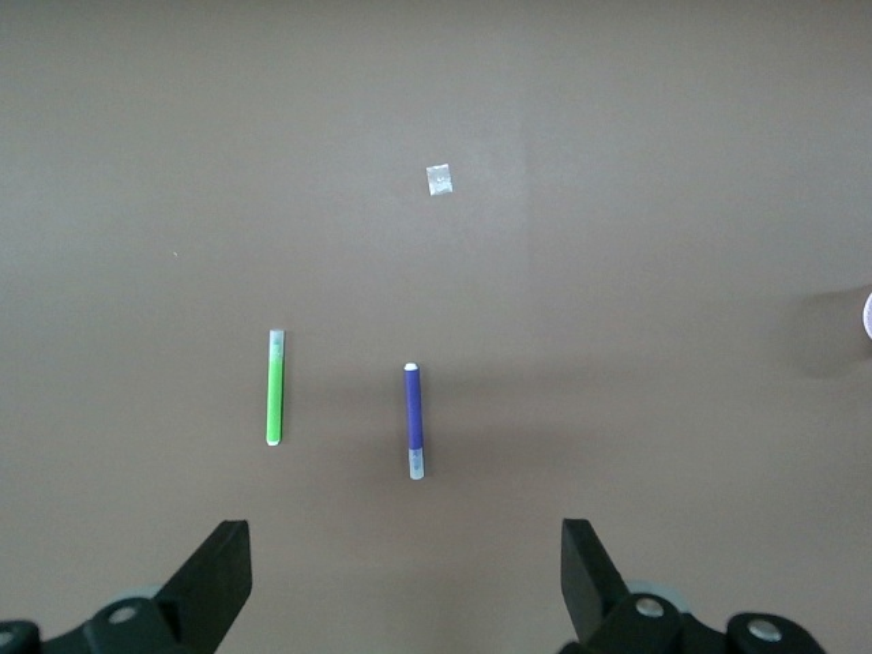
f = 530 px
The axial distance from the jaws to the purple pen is 42.1 cm.
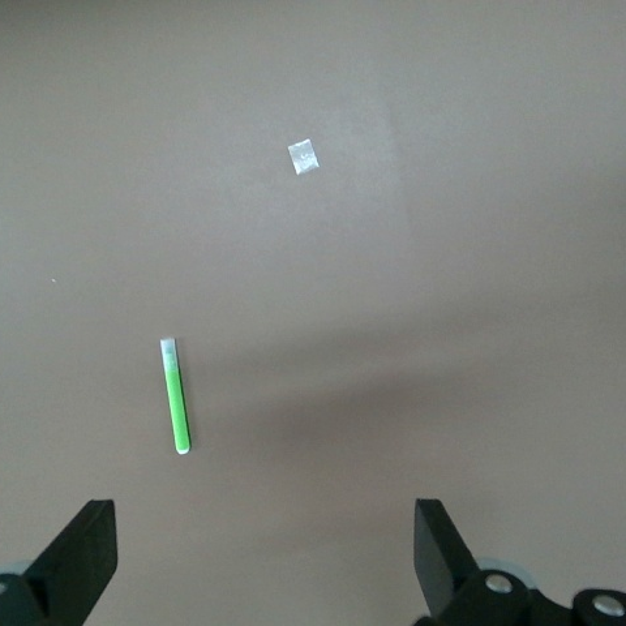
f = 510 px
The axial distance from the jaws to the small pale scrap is 36.7 cm.
